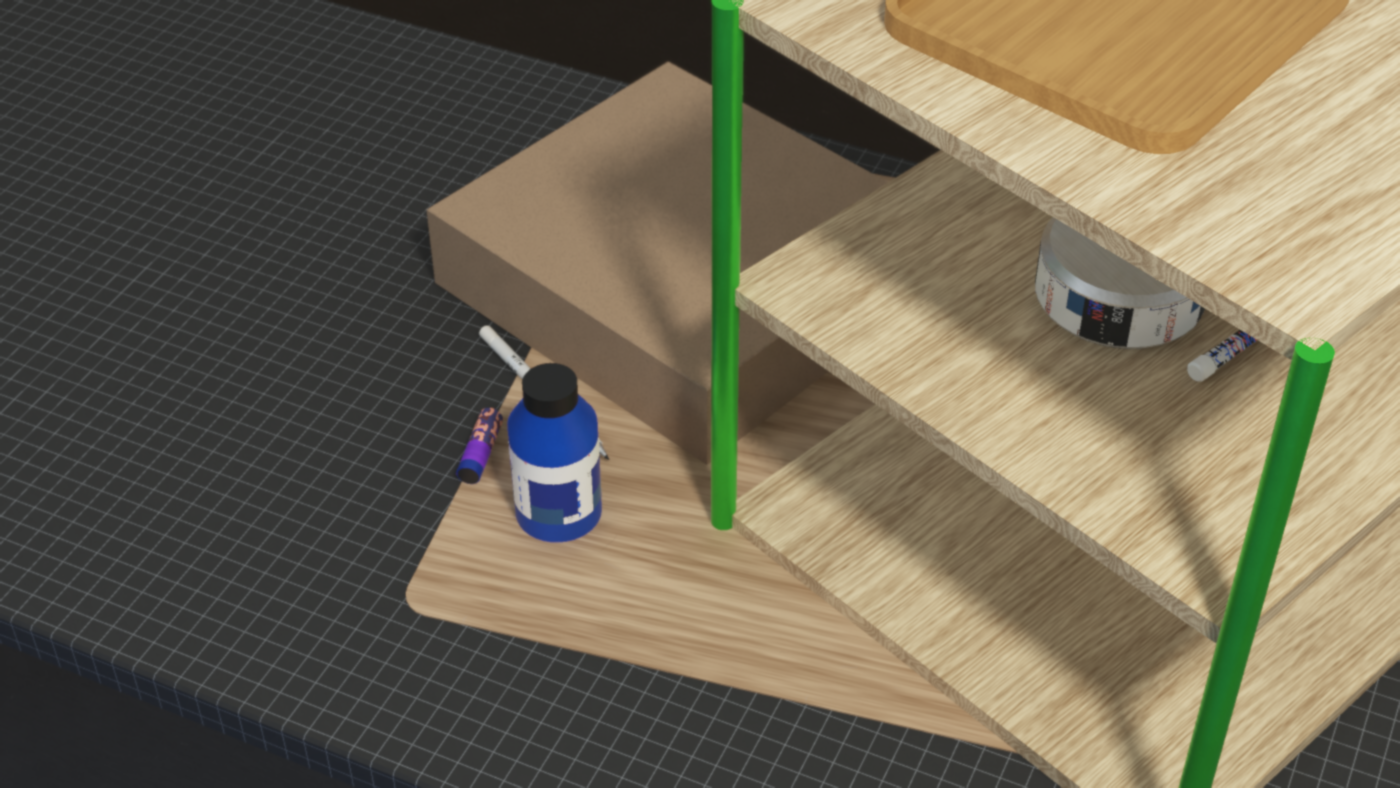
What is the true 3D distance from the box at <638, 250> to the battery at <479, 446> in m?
Estimated: 0.16 m.
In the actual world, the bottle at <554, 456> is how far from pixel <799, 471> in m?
It's about 0.15 m.
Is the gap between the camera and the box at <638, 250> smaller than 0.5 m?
no
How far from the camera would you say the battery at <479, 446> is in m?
Around 1.21 m.
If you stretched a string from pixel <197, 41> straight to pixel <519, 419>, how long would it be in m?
roughly 0.55 m
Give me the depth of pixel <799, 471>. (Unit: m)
Looks like 1.20 m.
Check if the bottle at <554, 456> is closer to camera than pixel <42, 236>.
yes
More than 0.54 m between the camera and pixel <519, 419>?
yes
